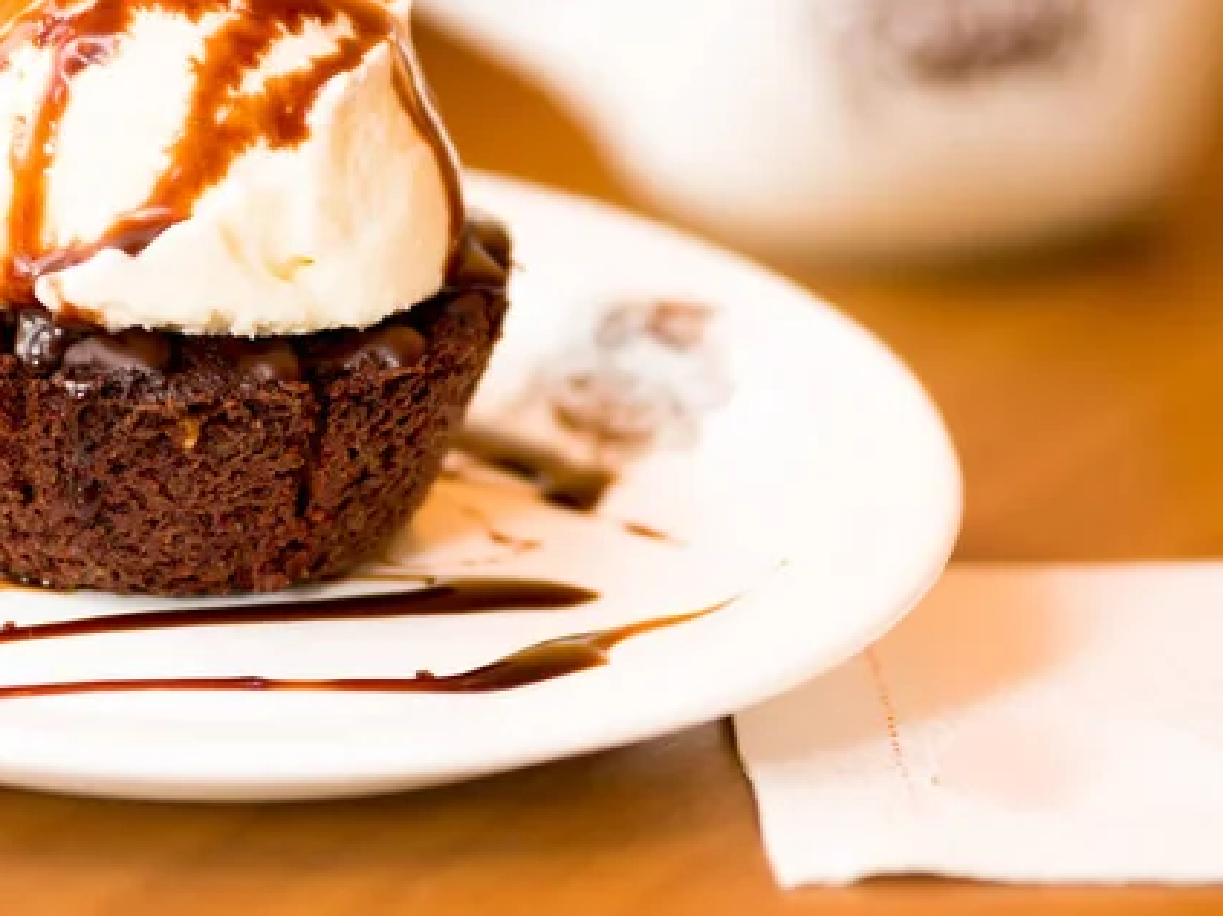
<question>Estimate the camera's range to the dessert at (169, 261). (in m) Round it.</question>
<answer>Around 0.42 m.</answer>
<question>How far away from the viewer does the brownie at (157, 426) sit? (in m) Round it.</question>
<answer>Around 0.43 m.</answer>
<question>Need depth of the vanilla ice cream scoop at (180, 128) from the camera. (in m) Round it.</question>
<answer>Around 0.43 m.</answer>
